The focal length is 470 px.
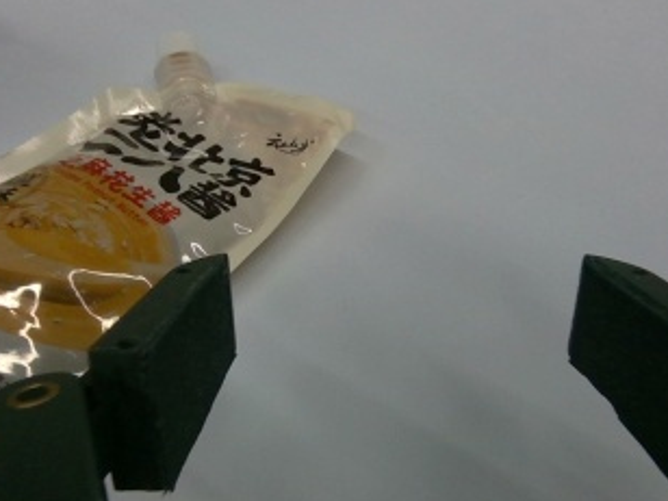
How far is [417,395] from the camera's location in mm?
121

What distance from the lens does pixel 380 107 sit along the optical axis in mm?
201

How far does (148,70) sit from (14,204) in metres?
0.104

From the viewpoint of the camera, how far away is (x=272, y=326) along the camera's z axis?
0.133 metres

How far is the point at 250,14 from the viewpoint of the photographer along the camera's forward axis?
25.0 cm

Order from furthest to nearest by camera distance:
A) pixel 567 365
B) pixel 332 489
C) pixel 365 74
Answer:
pixel 365 74, pixel 567 365, pixel 332 489

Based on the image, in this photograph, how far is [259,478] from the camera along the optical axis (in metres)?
0.108

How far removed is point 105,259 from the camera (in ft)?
0.409

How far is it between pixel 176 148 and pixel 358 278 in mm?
76

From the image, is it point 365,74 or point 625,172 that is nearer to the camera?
point 625,172

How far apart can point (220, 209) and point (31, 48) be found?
0.148 m

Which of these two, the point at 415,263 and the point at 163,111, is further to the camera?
the point at 163,111

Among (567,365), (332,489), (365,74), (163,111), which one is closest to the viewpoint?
(332,489)

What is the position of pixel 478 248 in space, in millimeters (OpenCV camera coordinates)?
(48, -1, 153)

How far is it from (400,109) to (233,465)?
151 mm

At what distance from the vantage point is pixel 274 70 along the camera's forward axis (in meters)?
0.215

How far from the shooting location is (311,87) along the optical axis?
0.683 feet

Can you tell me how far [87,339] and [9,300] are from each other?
19 mm

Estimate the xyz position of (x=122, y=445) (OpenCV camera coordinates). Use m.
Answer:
(-0.029, 0.027, 0.067)

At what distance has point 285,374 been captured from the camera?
124 mm

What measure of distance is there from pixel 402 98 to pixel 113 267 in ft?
0.455

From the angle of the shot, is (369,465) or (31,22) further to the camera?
(31,22)

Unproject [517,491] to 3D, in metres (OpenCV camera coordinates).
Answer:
(0.043, 0.056, 0.107)
